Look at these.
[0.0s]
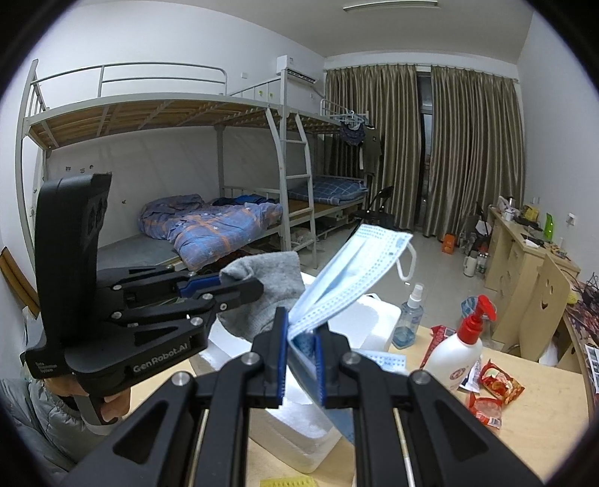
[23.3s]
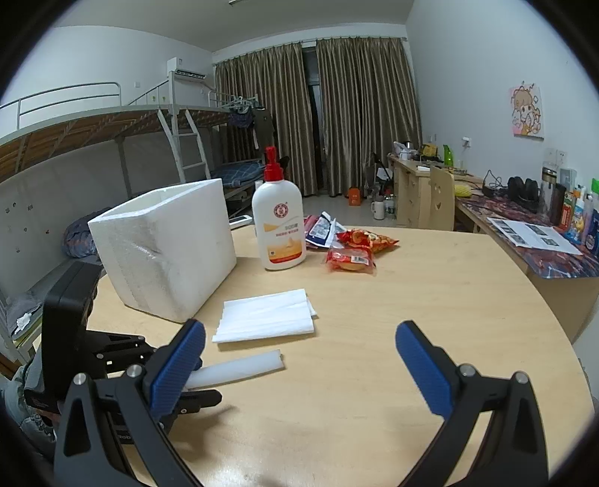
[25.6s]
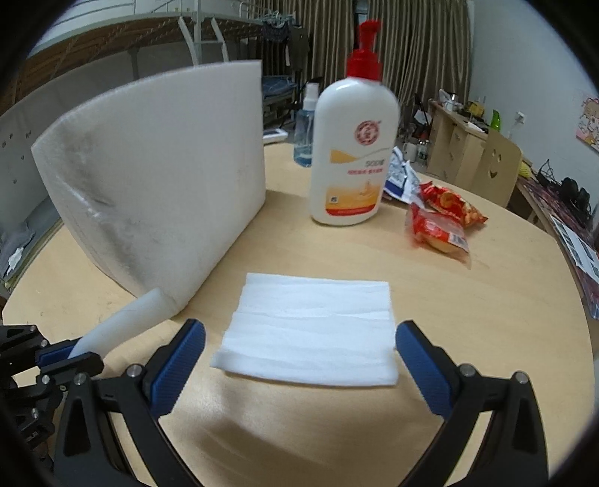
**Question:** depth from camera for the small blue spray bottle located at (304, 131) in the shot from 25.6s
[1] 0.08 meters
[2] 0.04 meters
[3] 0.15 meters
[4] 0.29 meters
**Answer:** [4]

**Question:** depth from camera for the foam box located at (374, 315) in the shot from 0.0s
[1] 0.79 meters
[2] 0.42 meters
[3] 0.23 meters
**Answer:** [3]

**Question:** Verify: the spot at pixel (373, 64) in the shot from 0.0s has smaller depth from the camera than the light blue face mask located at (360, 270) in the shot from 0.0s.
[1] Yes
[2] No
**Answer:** [2]

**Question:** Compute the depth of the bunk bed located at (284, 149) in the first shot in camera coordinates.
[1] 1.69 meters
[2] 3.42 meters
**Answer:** [1]

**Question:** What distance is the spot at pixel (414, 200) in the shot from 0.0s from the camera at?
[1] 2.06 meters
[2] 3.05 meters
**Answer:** [2]

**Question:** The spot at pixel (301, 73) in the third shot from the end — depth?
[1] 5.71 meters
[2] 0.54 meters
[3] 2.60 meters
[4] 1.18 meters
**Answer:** [3]

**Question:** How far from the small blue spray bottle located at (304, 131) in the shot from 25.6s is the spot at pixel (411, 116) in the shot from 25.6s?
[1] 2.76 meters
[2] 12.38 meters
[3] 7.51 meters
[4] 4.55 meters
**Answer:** [1]

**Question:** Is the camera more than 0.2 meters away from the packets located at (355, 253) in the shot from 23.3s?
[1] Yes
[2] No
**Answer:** [1]

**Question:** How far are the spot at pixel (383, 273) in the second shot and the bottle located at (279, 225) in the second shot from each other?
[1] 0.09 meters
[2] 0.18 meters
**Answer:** [2]

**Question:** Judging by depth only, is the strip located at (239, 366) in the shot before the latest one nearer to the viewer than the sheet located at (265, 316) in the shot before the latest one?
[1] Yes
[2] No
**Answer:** [1]

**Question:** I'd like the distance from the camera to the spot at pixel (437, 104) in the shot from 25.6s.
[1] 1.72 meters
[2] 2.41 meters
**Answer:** [1]

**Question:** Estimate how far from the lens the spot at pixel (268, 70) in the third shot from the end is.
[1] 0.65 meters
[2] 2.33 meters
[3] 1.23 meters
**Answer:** [2]

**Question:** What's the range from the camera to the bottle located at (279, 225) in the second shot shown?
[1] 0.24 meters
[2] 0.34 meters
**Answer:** [2]

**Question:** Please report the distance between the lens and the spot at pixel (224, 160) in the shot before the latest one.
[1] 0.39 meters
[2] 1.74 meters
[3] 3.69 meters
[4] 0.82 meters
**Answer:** [3]

